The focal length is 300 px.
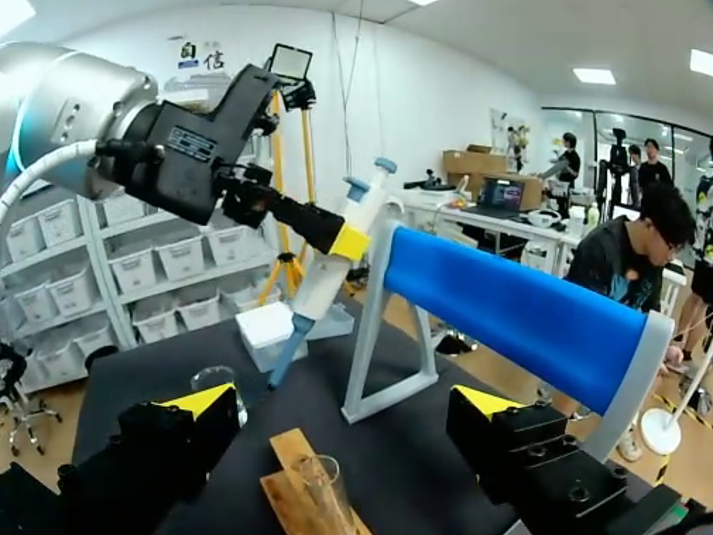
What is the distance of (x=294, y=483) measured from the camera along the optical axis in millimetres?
216

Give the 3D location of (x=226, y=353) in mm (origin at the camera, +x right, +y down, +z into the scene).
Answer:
(-265, 174, 550)

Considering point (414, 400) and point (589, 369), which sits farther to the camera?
point (414, 400)

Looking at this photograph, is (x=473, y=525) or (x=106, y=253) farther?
(x=106, y=253)

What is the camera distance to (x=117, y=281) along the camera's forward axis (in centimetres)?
140.9

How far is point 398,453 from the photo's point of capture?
32.8 cm

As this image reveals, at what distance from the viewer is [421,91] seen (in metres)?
2.80

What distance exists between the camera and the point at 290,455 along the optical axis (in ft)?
0.81

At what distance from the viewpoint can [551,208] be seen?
308.5 cm

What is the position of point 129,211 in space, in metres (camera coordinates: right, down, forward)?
(-1.280, -0.343, 1.310)

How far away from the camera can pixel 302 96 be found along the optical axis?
5.654 ft

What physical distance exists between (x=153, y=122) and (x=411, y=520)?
1.377ft

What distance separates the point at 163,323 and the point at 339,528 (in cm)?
191.0

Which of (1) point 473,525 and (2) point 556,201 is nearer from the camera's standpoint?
(1) point 473,525

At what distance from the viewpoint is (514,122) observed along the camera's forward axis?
12.576 ft

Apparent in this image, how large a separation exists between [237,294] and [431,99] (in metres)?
2.83

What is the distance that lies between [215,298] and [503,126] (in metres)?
4.33

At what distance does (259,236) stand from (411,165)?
1.74m

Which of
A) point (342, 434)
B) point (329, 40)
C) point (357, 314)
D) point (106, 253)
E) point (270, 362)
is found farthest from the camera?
point (329, 40)

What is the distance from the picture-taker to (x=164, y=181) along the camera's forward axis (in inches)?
5.79

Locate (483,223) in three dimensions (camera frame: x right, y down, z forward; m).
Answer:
(0.796, -0.281, 1.740)

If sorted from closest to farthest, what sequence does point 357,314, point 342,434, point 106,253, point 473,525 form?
point 473,525
point 342,434
point 357,314
point 106,253

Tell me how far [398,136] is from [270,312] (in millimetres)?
2704
